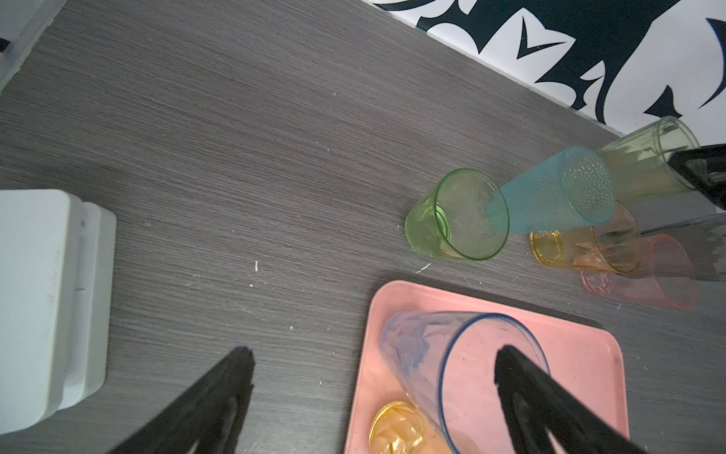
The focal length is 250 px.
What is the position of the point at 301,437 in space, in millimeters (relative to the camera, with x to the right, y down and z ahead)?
(-67, 193, 237)

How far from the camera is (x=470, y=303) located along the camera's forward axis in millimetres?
321

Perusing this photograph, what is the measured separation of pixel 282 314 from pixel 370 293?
0.310 feet

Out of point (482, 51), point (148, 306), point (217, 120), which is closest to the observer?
point (148, 306)

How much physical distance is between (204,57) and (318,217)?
210 mm

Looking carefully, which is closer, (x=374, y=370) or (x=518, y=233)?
(x=374, y=370)

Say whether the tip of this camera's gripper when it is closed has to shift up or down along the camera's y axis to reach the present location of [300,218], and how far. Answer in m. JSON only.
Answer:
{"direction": "up", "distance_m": 0.049}

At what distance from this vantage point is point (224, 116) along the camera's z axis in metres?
0.277

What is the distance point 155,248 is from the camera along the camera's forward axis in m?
0.233

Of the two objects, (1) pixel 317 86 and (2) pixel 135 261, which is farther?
(1) pixel 317 86

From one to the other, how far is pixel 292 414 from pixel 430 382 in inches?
6.44

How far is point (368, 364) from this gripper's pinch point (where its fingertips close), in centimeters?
19.6

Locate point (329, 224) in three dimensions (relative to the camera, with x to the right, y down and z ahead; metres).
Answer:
(-0.048, 0.008, 0.288)

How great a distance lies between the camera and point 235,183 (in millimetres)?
266

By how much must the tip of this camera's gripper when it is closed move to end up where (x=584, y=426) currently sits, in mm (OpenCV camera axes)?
(46, -9, -40)

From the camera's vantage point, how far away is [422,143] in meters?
0.351

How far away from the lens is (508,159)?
1.296 ft

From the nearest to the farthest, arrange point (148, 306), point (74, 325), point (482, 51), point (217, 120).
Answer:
point (74, 325)
point (148, 306)
point (217, 120)
point (482, 51)

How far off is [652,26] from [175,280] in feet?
2.219

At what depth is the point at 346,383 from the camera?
0.258m

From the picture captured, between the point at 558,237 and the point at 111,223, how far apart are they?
476 mm

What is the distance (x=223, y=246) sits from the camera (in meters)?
0.250

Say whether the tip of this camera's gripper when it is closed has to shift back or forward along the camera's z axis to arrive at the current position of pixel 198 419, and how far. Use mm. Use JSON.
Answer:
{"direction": "back", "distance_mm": 28}

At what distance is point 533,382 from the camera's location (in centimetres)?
7.1

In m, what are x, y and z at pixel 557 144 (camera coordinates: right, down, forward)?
(0.316, -0.115, 0.435)

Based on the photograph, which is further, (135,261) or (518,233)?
(518,233)

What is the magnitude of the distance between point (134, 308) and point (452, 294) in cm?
31.7
